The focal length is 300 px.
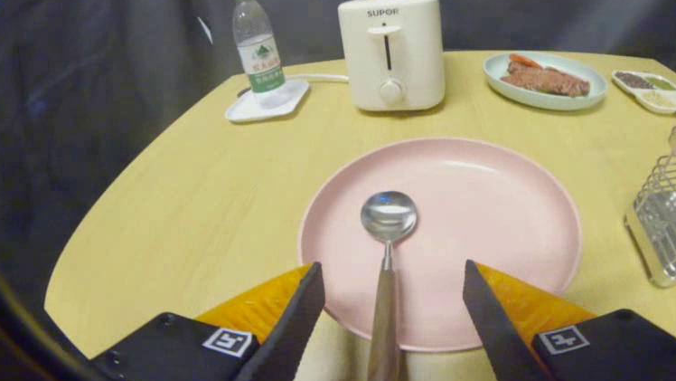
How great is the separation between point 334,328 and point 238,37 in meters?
0.452

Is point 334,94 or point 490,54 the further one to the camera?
point 490,54

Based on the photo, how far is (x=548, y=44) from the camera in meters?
0.506

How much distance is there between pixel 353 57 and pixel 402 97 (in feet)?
0.281

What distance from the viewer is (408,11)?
0.857 feet

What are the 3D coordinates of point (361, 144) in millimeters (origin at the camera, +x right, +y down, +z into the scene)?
(28, -63, 350)

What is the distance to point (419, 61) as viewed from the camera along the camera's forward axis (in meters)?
0.310

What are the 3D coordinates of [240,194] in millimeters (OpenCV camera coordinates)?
(-110, 7, 323)

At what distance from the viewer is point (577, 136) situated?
266mm

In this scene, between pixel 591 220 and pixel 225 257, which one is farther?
pixel 225 257

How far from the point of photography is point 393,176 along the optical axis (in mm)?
278

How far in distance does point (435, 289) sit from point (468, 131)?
23.1 cm

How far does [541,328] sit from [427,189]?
19.3 cm

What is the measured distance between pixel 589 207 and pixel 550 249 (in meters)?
0.077

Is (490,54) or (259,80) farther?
(490,54)

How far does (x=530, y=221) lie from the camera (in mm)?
200

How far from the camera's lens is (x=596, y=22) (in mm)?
394

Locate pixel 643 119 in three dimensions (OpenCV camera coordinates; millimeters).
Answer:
(445, -102, 246)

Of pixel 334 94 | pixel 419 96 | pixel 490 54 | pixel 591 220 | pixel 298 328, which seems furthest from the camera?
pixel 490 54

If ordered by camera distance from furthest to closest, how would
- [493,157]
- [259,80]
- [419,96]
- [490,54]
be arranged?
1. [490,54]
2. [259,80]
3. [419,96]
4. [493,157]

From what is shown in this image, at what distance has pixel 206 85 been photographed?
0.848 m

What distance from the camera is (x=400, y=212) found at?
0.234 m

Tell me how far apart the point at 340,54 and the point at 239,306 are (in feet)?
2.464
